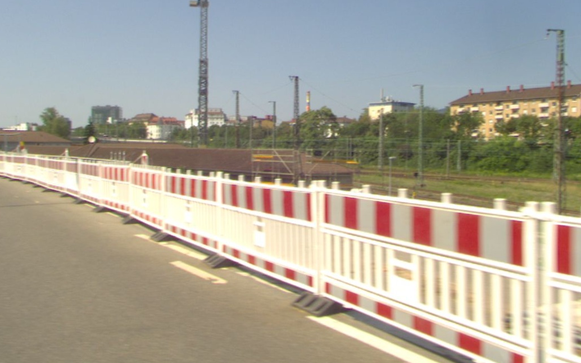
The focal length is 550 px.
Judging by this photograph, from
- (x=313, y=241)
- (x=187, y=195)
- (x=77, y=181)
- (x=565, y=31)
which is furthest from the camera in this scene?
(x=565, y=31)

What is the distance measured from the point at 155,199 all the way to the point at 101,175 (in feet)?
12.3

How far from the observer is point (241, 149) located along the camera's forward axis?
58.8m

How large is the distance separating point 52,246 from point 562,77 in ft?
144

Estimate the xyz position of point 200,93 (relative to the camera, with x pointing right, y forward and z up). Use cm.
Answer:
(-1248, 7539, 1172)

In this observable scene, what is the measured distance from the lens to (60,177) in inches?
657

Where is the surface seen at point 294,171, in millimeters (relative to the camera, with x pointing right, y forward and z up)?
(262, 46810, 842)

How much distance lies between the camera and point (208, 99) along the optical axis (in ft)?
248

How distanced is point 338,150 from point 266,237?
3818 centimetres

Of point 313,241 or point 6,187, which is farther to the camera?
point 6,187

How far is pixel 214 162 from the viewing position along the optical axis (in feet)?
190

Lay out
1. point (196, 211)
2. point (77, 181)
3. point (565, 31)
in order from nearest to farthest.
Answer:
point (196, 211) → point (77, 181) → point (565, 31)

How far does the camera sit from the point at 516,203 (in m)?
70.8

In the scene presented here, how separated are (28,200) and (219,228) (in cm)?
1008

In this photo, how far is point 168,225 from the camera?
8893 mm

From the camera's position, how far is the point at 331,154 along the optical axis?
4685cm

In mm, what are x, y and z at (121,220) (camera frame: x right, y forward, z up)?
(-3325, 10756, -728)

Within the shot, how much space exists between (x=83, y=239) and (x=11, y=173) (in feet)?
56.8

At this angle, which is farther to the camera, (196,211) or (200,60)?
(200,60)

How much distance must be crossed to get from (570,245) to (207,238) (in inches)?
1265

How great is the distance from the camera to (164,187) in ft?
28.6

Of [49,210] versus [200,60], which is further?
[200,60]

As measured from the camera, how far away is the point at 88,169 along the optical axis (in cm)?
1373
